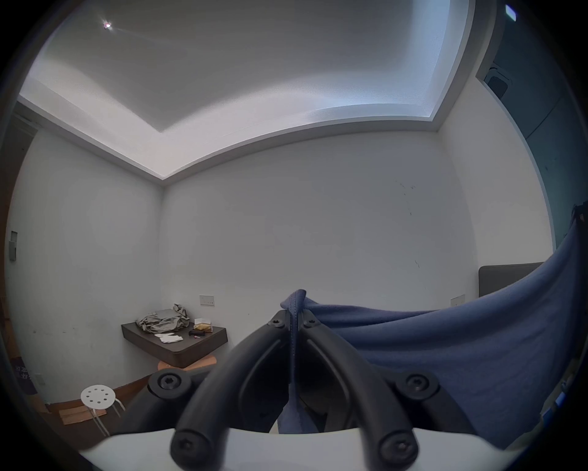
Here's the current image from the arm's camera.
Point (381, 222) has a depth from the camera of 1.21m.
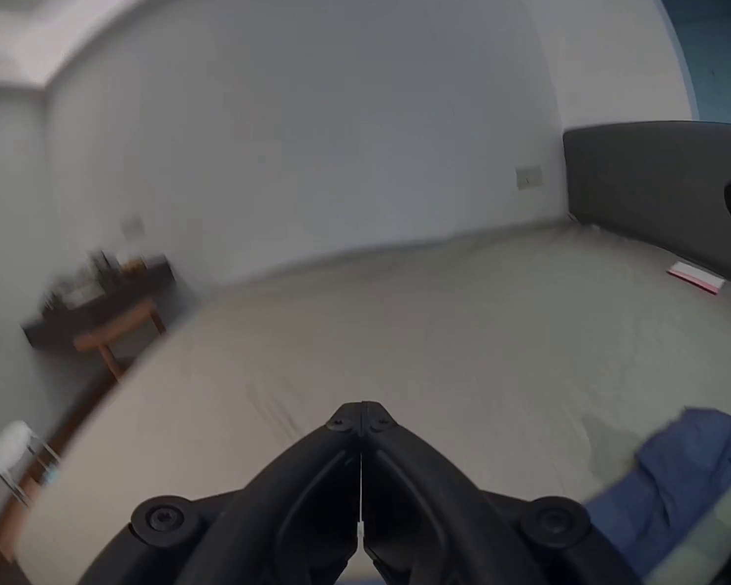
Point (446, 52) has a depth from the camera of 0.99m.
